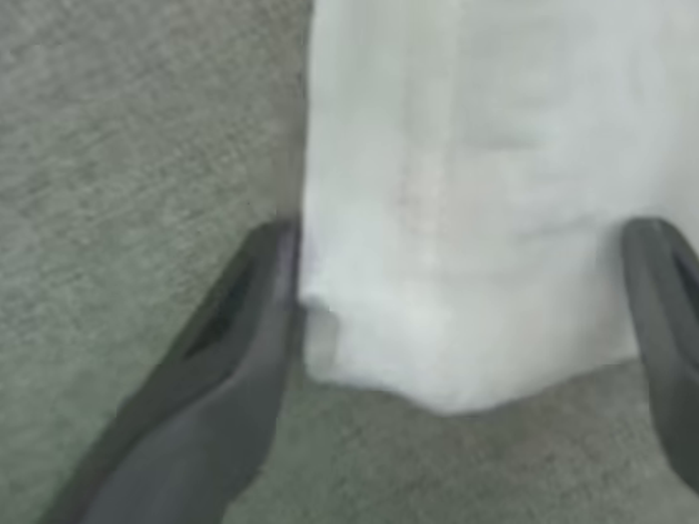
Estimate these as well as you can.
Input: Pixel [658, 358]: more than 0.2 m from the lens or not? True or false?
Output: False.
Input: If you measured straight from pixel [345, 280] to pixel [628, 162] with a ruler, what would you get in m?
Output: 0.038 m.
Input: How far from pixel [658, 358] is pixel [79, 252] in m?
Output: 0.068 m.
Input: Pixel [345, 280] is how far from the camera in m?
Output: 0.100 m.
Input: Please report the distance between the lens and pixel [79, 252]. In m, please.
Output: 0.100 m.
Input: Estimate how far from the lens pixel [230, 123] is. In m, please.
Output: 0.098 m.
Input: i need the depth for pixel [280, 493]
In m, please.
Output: 0.108 m.
